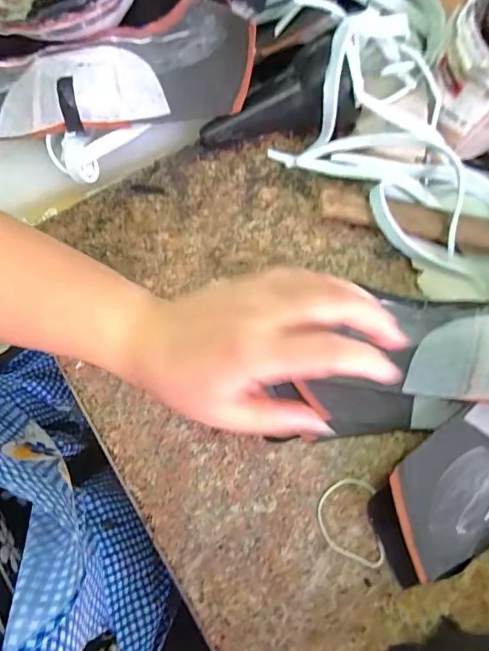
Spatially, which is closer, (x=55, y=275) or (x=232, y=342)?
(x=232, y=342)

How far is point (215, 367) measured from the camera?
22.5 cm

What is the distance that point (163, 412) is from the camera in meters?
0.34

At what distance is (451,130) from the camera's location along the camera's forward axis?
40.5cm

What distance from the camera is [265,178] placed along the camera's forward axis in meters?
0.41

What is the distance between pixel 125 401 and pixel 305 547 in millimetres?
168

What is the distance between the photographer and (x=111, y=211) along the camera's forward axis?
38.9 centimetres

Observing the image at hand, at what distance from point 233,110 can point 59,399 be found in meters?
0.32

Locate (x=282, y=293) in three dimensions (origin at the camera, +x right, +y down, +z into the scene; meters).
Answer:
(0.018, -0.016, 0.233)

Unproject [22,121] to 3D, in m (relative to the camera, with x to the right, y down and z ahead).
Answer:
(-0.199, -0.179, 0.397)

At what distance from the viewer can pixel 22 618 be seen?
185 mm

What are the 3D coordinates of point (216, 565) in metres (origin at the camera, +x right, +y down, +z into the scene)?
(-0.021, 0.169, 0.302)

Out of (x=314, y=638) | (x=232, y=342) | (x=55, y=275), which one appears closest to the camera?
(x=232, y=342)

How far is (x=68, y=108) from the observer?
37.7 centimetres

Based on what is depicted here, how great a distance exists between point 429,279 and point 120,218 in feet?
0.86

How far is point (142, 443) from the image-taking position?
326mm

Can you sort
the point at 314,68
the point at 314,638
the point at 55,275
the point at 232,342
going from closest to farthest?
1. the point at 232,342
2. the point at 55,275
3. the point at 314,638
4. the point at 314,68

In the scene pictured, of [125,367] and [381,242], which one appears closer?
[125,367]

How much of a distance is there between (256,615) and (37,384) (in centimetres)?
29.2

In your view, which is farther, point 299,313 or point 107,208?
point 107,208

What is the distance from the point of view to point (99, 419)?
0.33 metres

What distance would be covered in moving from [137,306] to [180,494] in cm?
15.3

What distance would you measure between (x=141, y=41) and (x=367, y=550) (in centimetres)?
44.0
